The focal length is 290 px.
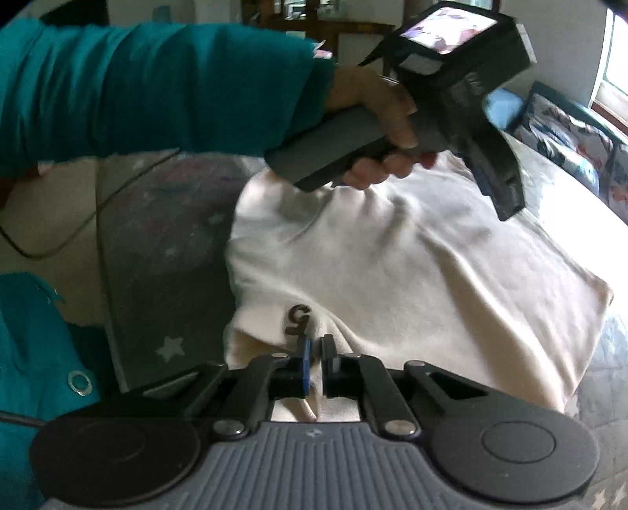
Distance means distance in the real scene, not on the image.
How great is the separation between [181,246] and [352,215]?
0.525 ft

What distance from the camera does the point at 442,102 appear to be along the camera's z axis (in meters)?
0.126

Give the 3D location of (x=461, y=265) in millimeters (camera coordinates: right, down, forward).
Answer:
(127, -6, 229)

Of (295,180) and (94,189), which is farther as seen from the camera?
(94,189)

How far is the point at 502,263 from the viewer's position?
231mm

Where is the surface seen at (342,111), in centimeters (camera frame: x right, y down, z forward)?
(1.8, -10.2, 16.4)

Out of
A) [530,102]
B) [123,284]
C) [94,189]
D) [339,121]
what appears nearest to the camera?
[339,121]

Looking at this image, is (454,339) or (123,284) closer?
(454,339)

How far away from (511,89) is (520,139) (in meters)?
0.614

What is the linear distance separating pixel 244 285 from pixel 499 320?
197mm

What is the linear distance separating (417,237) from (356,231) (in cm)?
5.5

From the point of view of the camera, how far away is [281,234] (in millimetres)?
245

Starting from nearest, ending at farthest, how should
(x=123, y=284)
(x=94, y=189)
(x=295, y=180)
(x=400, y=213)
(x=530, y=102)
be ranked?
(x=295, y=180), (x=123, y=284), (x=400, y=213), (x=94, y=189), (x=530, y=102)

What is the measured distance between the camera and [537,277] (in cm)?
22.1

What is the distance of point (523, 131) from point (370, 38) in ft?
5.596

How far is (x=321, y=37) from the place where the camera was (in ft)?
7.425

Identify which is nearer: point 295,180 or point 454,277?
point 295,180

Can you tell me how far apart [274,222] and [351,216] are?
0.231 ft

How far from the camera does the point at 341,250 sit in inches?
9.34

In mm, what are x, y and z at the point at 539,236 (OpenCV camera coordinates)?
(258, -41, 259)

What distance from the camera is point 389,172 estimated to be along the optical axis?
195 mm

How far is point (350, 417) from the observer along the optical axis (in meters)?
0.154

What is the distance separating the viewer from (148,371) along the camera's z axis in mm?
174
